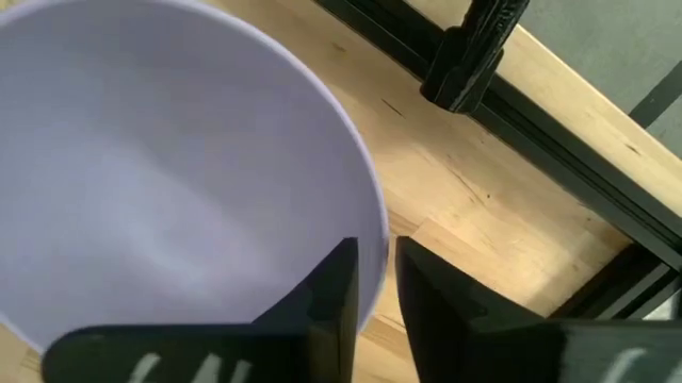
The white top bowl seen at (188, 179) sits 89 millimetres from the gripper's fingertips.
